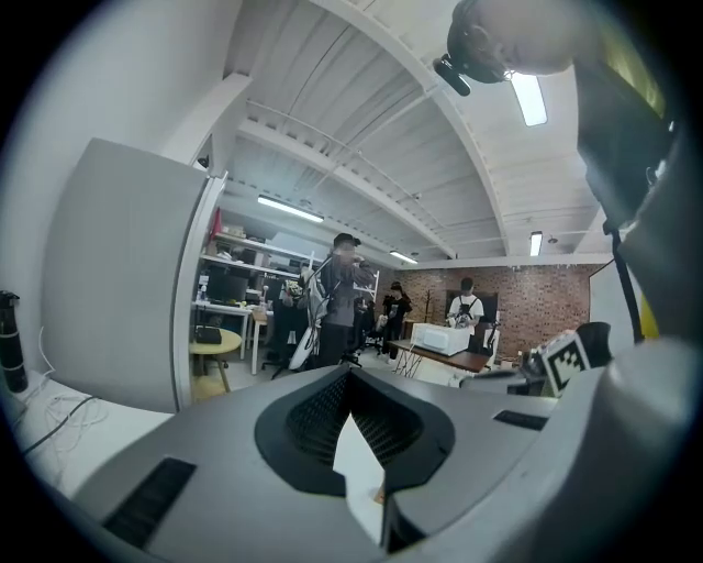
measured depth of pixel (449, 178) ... 72.6 in
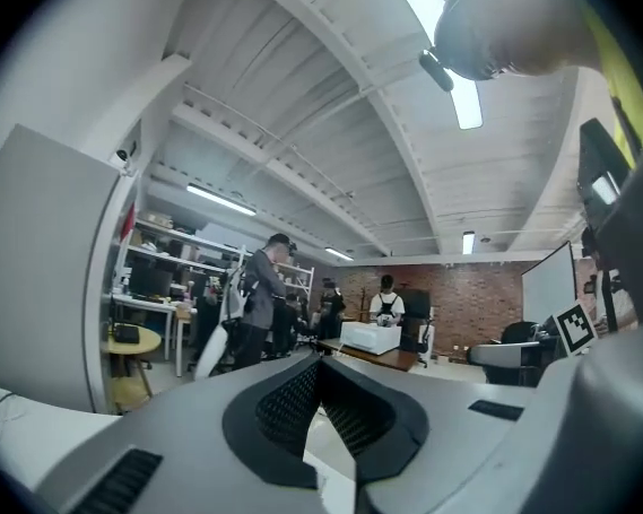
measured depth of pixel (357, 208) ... 121.1 in
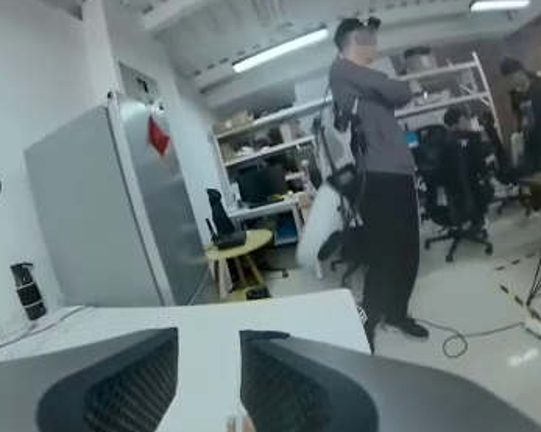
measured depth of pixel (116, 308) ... 26.9 in
